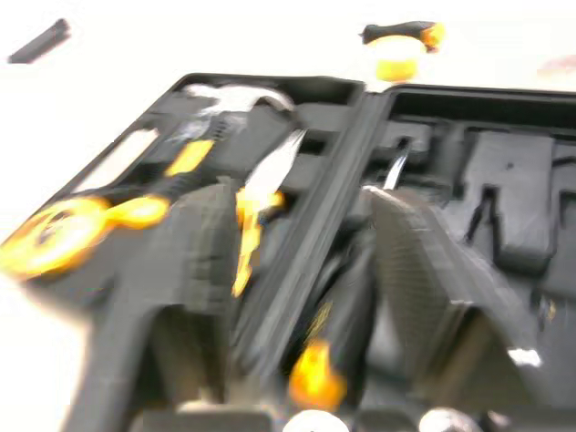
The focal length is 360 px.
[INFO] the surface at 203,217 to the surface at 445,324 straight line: 49 mm
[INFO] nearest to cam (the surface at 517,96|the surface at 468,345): the surface at 468,345
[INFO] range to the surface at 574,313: 153 mm
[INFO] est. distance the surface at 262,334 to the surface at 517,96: 214 mm
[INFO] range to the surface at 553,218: 172 mm
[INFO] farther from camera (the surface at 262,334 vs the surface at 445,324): the surface at 262,334
